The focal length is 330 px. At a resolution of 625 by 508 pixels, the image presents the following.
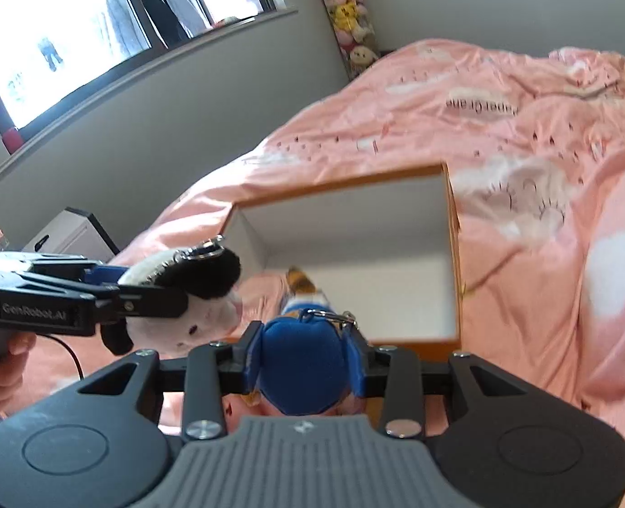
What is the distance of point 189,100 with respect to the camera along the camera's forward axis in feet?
4.866

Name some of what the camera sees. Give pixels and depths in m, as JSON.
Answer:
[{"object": "blue-clad plush keychain", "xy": [303, 366], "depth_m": 0.123}]

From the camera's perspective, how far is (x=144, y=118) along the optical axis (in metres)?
1.351

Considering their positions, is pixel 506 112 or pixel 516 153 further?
pixel 506 112

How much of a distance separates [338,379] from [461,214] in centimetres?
41.7

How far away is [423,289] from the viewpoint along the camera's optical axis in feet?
1.322

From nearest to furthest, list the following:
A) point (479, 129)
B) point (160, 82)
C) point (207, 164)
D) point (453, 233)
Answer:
1. point (453, 233)
2. point (479, 129)
3. point (160, 82)
4. point (207, 164)

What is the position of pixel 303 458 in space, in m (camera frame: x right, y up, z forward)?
(-0.001, -0.033, 0.048)

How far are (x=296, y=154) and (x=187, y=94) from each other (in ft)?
3.555

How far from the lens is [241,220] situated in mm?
495

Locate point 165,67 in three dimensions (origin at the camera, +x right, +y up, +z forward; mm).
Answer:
(-699, 894, 1350)

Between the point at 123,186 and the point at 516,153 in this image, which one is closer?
the point at 516,153

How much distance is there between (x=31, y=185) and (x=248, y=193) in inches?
46.50

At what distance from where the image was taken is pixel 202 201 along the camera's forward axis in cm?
54.8

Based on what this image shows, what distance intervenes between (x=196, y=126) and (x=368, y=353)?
169.6cm

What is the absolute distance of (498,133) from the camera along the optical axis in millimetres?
590

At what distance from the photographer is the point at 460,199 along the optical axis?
1.538ft

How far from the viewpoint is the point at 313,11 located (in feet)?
6.049
